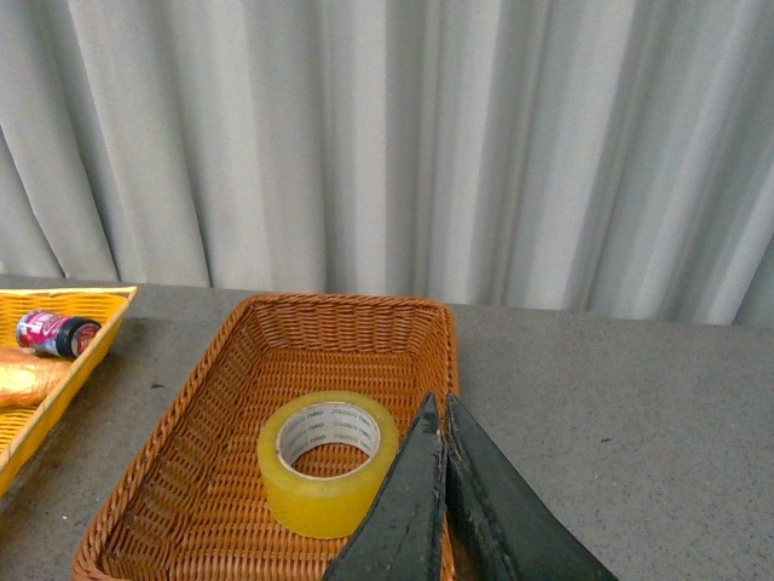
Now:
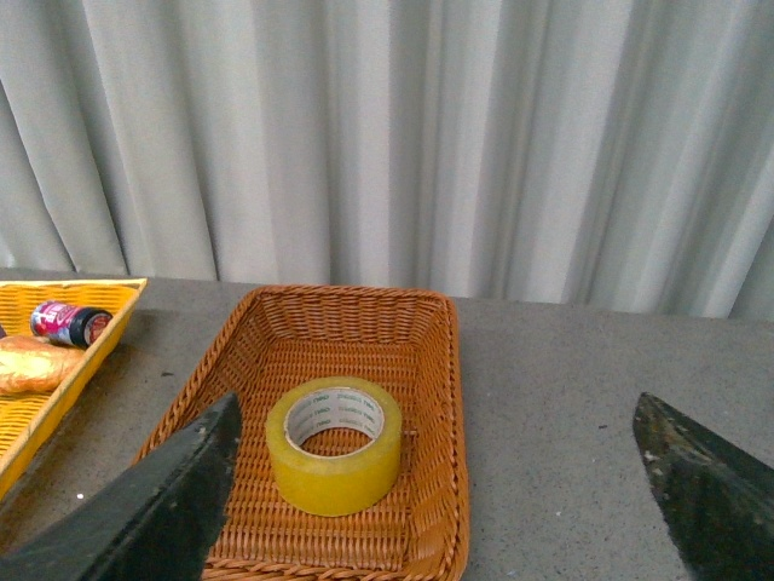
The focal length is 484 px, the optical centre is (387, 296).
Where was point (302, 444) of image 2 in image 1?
[296, 461]
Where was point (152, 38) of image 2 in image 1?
[141, 39]
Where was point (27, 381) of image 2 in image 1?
[11, 396]
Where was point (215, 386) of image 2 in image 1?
[206, 401]
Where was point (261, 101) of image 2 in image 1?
[254, 104]
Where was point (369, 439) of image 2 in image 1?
[365, 457]
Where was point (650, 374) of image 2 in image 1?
[653, 384]
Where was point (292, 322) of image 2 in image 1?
[286, 331]
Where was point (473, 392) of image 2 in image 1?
[472, 404]
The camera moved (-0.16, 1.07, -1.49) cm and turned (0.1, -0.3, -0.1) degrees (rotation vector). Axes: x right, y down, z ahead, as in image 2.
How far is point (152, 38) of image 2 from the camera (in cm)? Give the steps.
In image 1: (141, 39)
Lens distortion: small
Without the rotation = (141, 39) rotated by (-0.1, 0.3, 0.1) degrees = (145, 40)
Parallax in x = 145 - 152 = -7 px, too small to triangulate
Estimated depth ~ 55.1 cm
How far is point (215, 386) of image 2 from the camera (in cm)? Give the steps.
In image 1: (206, 401)
Lens distortion: small
Without the rotation = (206, 401) rotated by (-0.1, 0.3, 0.1) degrees = (209, 401)
Parallax in y = 401 - 386 = 15 px
Pixels from centre = 401 - 296 = 105 px
Depth = (focal length * move down - pixels from centre * move ahead) / parallax = (484 * 1.07 - 105 * (-1.49)) / 15 = (517.88 - (-156.45)) / 15 = 674.33 / 15 = 45.0 cm
